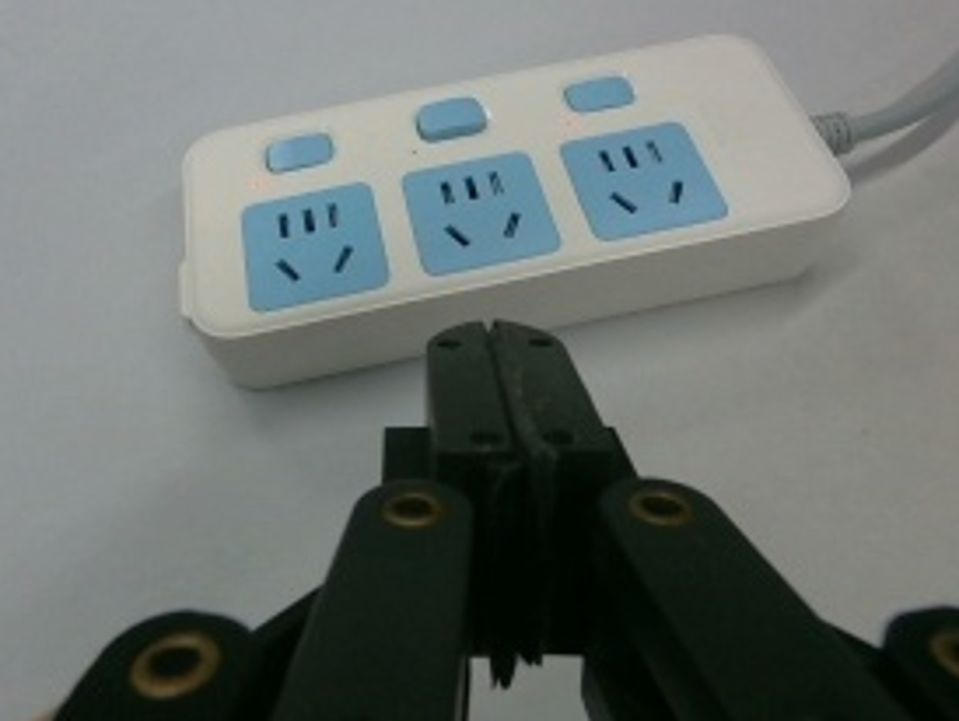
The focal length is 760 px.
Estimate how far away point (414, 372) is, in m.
0.20
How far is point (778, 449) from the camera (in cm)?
18.6
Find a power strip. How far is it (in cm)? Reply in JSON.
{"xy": [491, 229], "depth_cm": 18.8}
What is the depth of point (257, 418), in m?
0.20
